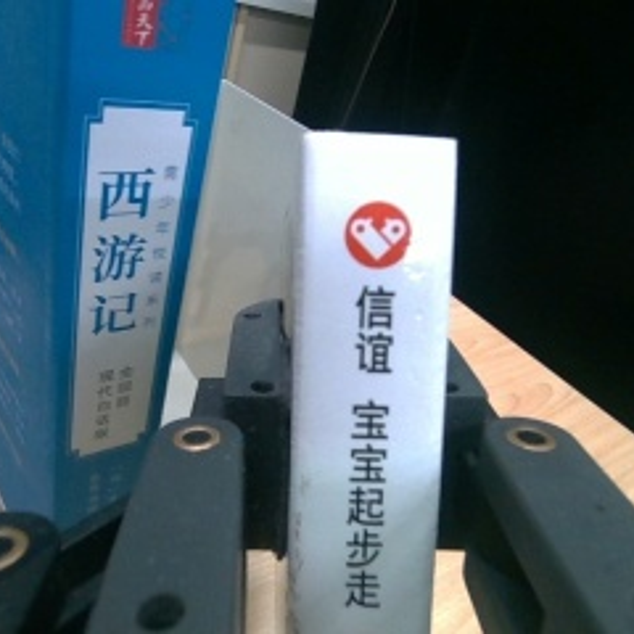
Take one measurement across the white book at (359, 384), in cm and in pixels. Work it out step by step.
Real size ≈ 1.8 cm
Edges: (294, 381), (442, 389)
Size in pixels = √((442 - 294)² + (389 - 381)²) = 148 px
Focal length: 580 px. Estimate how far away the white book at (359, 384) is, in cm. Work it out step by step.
Depth = focal length × real size / size in pixels = 580 × 1.8 / 148 = 7.1 cm
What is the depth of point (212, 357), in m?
0.331
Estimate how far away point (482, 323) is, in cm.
50.3
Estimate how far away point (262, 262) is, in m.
0.282
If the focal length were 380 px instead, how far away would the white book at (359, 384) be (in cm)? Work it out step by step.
Depth = focal length × real size / size in pixels = 380 × 1.8 / 148 = 4.6 cm
